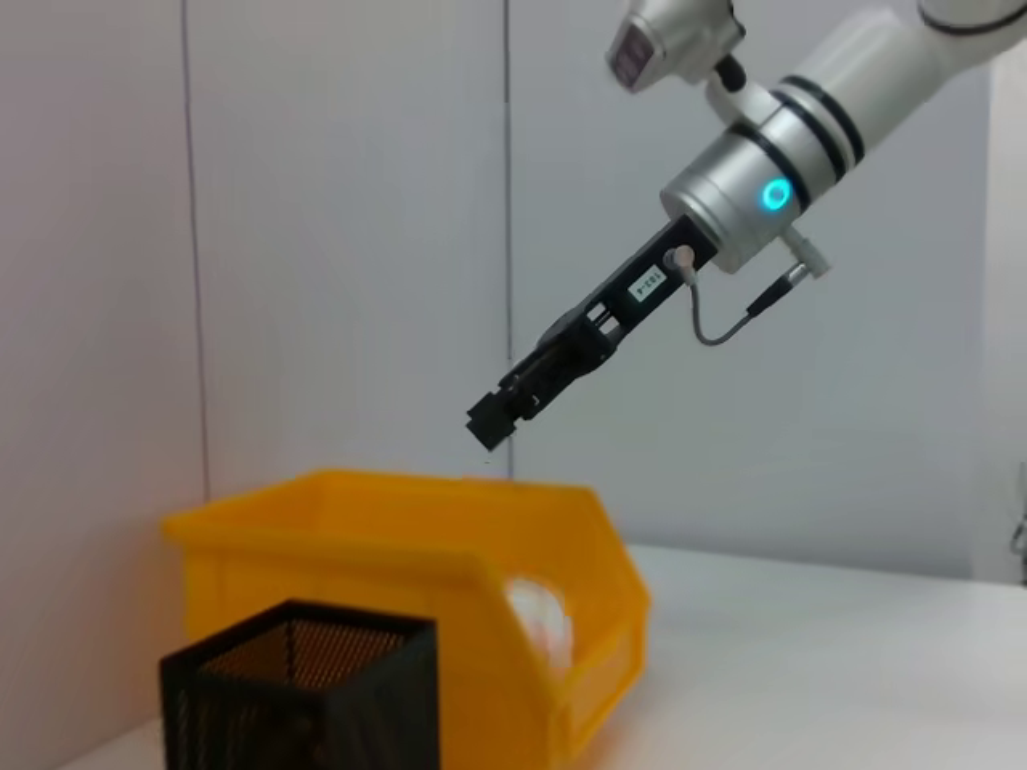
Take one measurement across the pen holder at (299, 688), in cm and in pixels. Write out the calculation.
Actual size ≈ 9.6 cm
Edge pixels: (161, 685), (437, 685)
Size in the image = 437 - 161 = 276 px
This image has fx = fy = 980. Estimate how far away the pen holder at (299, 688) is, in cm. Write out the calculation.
Depth = focal length * actual size / size in the image = 980 * 9.6 / 276 = 34.1 cm
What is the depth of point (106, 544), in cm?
51.1
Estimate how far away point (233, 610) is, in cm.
49.2
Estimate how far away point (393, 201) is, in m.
0.745
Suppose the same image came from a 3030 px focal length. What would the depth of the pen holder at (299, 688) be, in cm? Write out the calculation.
Depth = focal length * actual size / size in the image = 3030 * 9.6 / 276 = 105.4 cm
